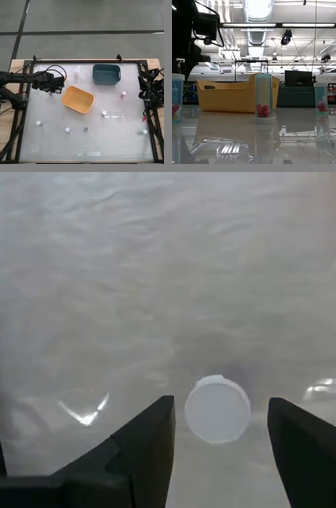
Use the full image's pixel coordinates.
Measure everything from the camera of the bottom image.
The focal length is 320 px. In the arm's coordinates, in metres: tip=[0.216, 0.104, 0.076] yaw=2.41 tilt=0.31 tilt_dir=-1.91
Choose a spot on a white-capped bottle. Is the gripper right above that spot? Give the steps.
White-capped bottle: pixel (216, 409)
Spot straight below the gripper: (225, 395)
Offset right in the image ≈ -0.005 m
Offset up in the image ≈ -0.007 m
Image right, in the arm's axes = (cos(yaw), sin(yaw)) = (cos(2.41), sin(2.41)) = (-0.744, 0.668)
Image up, in the arm's axes = (-sin(yaw), cos(yaw)) = (-0.668, -0.744)
Move = offset right · image right + offset up · image up = -0.005 · (-0.744, 0.668) + (-0.007) · (-0.668, -0.744) = (0.008, 0.002) m
New position = tip + move = (0.216, 0.104) + (0.008, 0.002) = (0.224, 0.106) m
Length of the move = √(0.008² + 0.002²) = 0.008 m
Lined up (within 0.02 m)? 0.008 < 0.02, so yes
